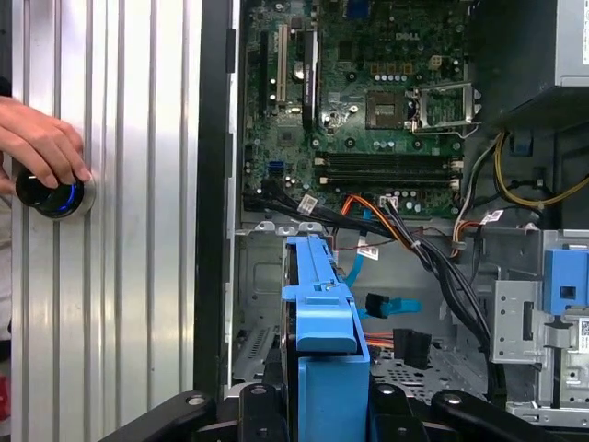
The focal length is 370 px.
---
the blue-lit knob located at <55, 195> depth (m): 0.398
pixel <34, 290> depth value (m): 0.447
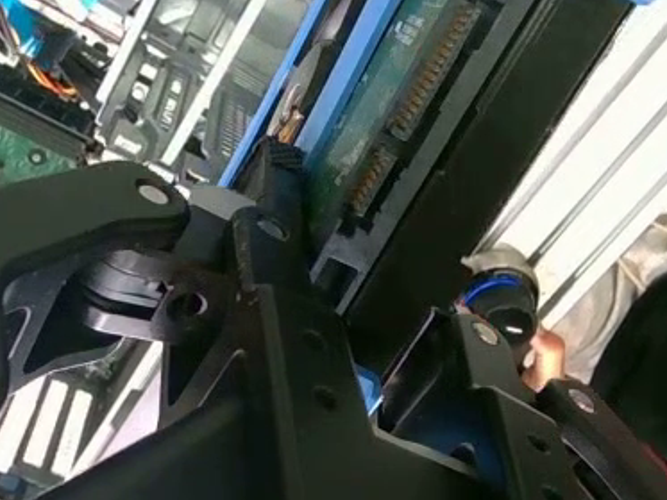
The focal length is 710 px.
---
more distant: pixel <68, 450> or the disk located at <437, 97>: pixel <68, 450>
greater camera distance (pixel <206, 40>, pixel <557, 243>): pixel <557, 243>
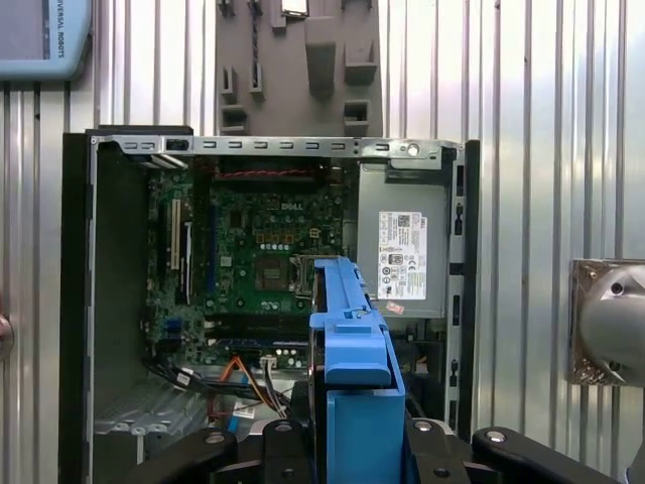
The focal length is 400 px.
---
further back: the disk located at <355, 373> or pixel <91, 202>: pixel <91, 202>
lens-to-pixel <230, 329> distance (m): 0.488
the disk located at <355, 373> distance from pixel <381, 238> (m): 0.253
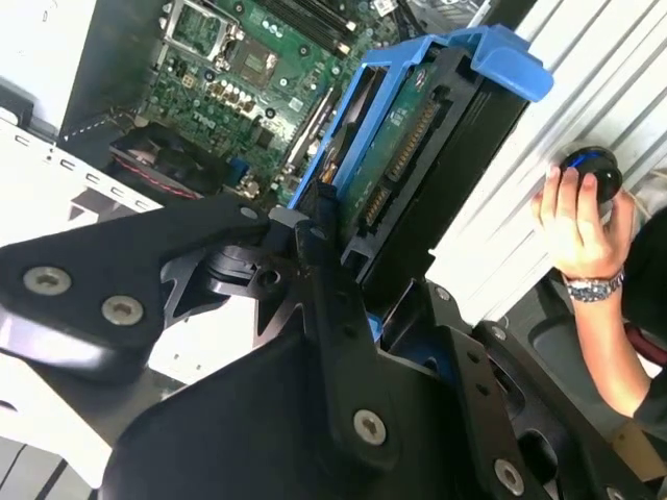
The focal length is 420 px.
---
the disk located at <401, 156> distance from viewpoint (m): 0.118
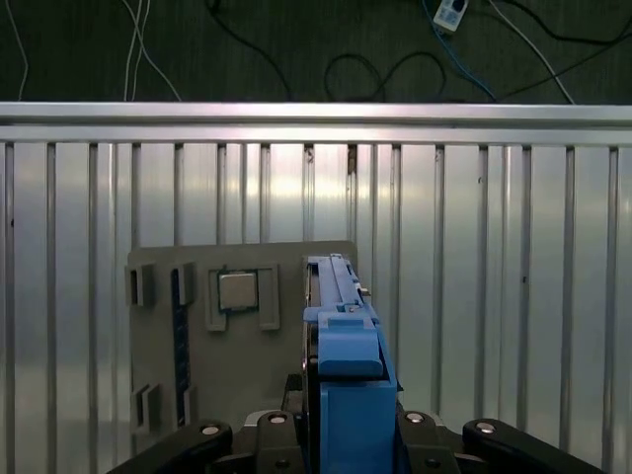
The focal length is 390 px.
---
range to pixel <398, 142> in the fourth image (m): 0.119
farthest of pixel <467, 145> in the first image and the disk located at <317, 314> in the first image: pixel <467, 145> in the first image
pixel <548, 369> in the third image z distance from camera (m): 0.515
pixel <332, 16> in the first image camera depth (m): 0.409
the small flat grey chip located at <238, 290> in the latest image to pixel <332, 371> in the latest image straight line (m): 0.240
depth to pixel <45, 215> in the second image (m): 0.091
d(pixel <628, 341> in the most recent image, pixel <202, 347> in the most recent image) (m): 0.392
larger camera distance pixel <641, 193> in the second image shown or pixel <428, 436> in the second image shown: pixel <641, 193> in the second image shown
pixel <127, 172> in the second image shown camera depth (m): 0.110
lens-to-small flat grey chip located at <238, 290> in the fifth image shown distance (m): 0.343
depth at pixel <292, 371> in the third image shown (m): 0.488
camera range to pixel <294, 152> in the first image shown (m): 0.411
